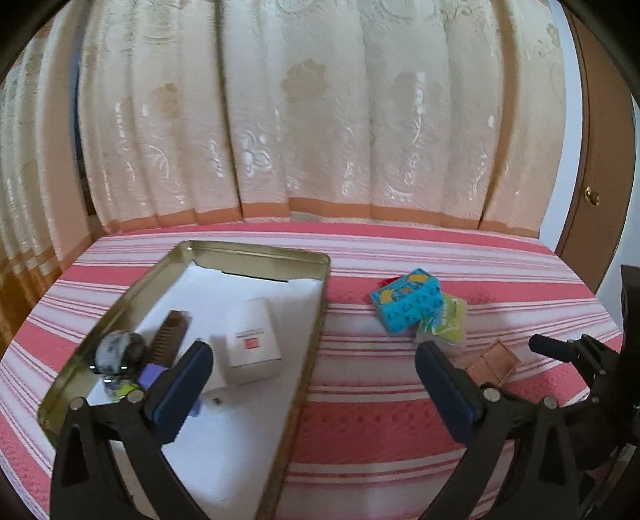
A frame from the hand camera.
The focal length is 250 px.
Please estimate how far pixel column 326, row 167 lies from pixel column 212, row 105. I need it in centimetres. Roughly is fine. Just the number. 23
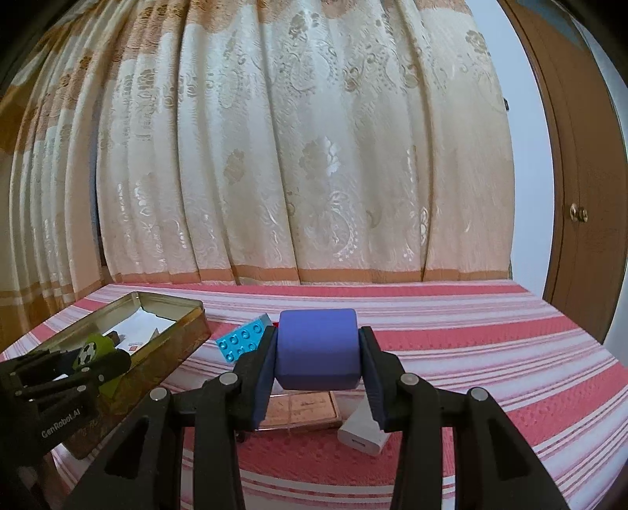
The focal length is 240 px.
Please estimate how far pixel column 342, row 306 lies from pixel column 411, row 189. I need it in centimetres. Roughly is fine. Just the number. 26
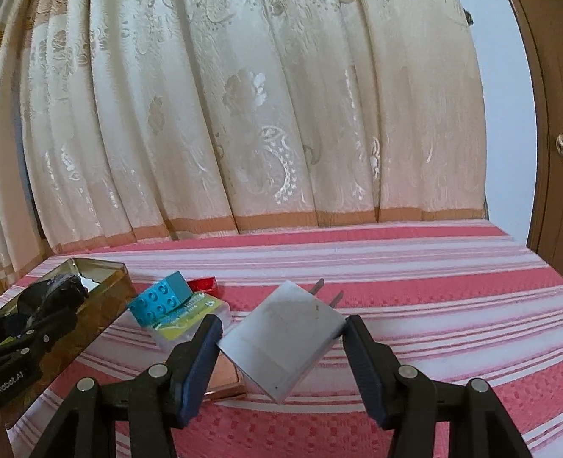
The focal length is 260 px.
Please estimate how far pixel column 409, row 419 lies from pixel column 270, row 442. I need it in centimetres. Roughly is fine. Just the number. 13
